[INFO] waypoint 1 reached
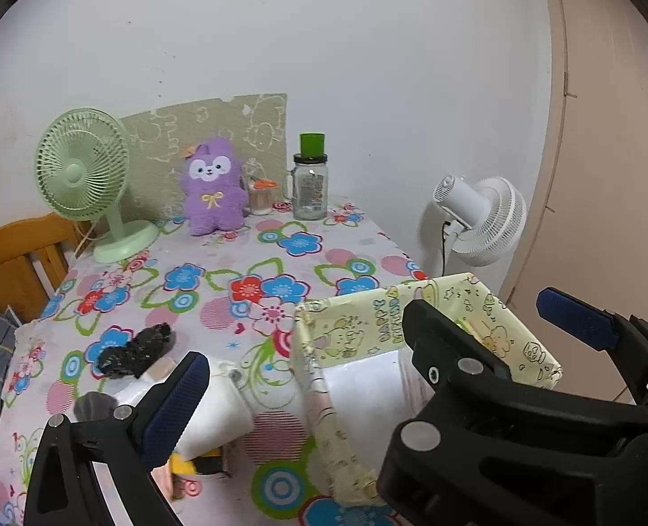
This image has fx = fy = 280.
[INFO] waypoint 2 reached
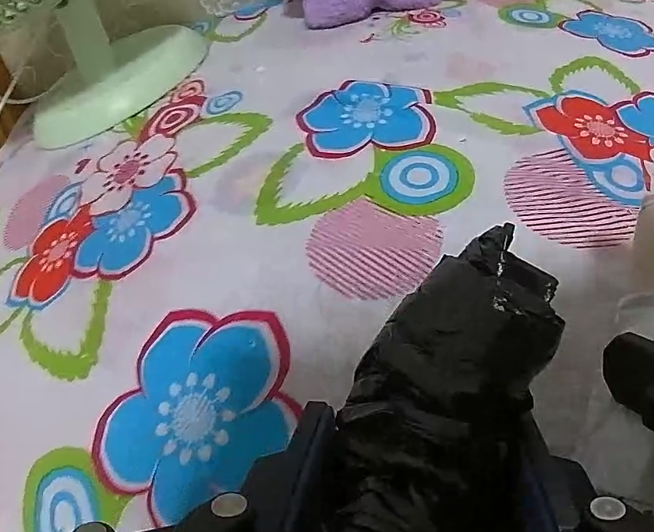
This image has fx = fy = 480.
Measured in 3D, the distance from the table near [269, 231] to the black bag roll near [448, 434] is 13.7 centimeters.
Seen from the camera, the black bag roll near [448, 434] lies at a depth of 9.0 centimeters.
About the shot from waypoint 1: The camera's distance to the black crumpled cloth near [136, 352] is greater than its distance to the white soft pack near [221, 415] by 6.8 centimeters.
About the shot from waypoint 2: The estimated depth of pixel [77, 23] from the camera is 31.4 centimeters.
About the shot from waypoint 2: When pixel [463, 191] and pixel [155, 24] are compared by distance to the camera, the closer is pixel [463, 191].
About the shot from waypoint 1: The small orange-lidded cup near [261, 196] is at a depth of 59.8 centimeters.
